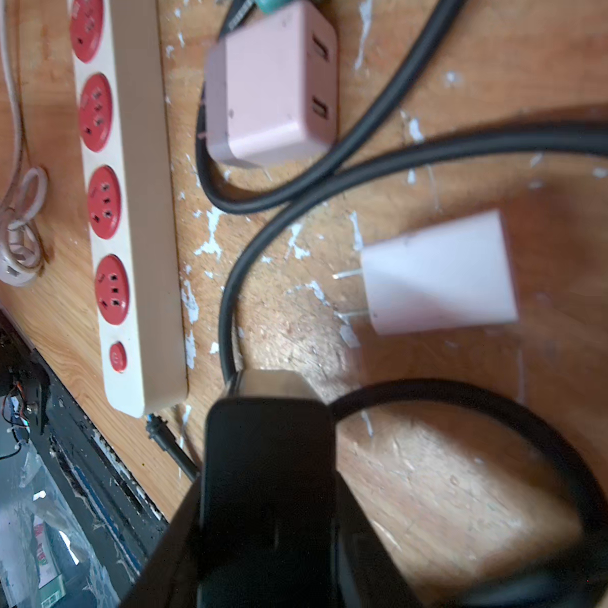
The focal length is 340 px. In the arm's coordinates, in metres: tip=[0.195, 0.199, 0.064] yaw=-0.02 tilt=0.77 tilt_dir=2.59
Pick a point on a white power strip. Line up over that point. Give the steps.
White power strip: at (128, 211)
Spot straight below the gripper: (352, 425)
Gap right in the image ≈ -0.113 m
Gap up in the image ≈ 0.083 m
Image right, in the arm's axes = (cos(yaw), sin(yaw)) = (cos(-0.02), sin(-0.02)) = (1.000, -0.020)
Image up, in the arm's axes = (-sin(yaw), cos(yaw)) = (0.020, 1.000)
Move = gap right · image right + gap up · image up = -0.113 · (1.000, -0.020) + 0.083 · (0.020, 1.000) = (-0.111, 0.085) m
Target = tip + move = (0.195, 0.199) + (-0.111, 0.085) = (0.084, 0.284) m
Length of the move = √((-0.111)² + 0.085²) = 0.140 m
Lined up to begin with (within 0.02 m)? 0.140 ≥ 0.02, so no
